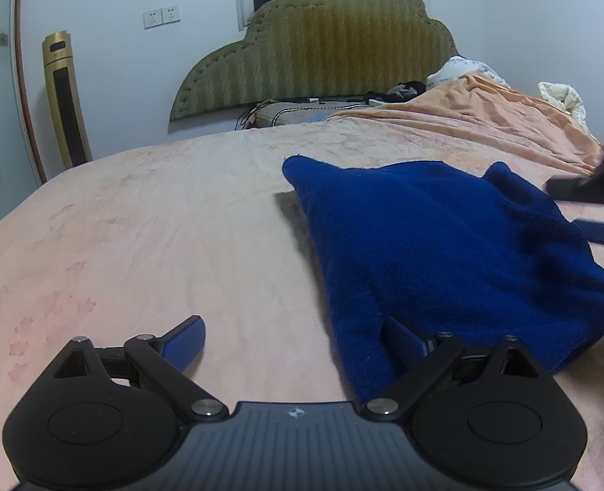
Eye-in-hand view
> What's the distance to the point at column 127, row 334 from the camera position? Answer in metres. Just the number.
0.165
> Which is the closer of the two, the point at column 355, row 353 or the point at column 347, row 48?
point at column 355, row 353
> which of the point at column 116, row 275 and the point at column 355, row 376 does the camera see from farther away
point at column 116, row 275
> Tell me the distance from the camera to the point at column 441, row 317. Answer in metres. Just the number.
0.139
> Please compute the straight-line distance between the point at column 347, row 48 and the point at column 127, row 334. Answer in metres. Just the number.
1.657
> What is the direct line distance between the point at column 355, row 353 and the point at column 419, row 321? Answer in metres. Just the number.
0.037
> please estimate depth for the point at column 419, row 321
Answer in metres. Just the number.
0.140
